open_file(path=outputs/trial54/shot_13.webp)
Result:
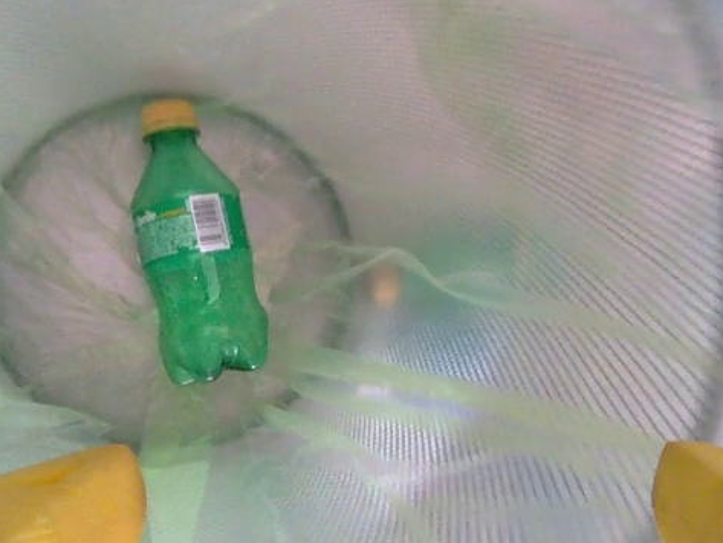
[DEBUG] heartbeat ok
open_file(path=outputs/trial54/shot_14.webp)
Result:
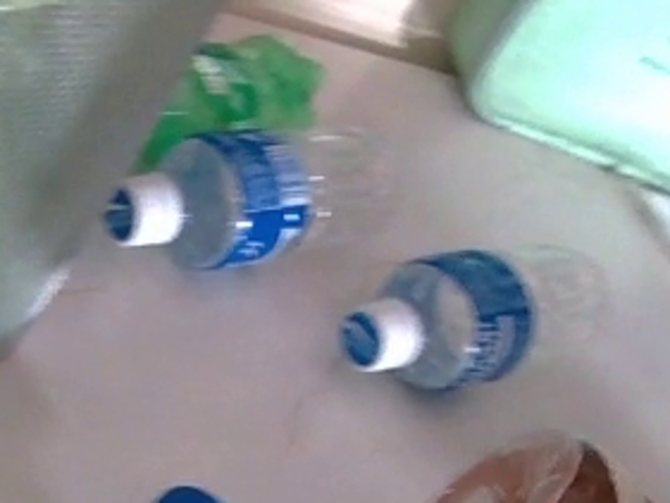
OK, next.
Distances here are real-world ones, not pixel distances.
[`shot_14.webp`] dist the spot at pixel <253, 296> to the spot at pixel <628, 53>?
14.9 in

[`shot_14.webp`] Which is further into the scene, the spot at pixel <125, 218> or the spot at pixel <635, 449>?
the spot at pixel <635, 449>

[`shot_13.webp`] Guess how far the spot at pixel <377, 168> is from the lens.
13.3 in

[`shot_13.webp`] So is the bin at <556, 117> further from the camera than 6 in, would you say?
yes

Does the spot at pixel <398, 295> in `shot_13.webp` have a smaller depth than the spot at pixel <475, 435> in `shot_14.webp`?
yes

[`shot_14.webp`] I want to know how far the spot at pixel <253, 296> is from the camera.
17.9 in

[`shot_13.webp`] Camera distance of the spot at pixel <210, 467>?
12.6 in

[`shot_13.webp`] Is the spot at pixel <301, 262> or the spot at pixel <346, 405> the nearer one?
the spot at pixel <346, 405>

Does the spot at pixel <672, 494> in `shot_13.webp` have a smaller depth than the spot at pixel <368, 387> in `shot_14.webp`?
yes

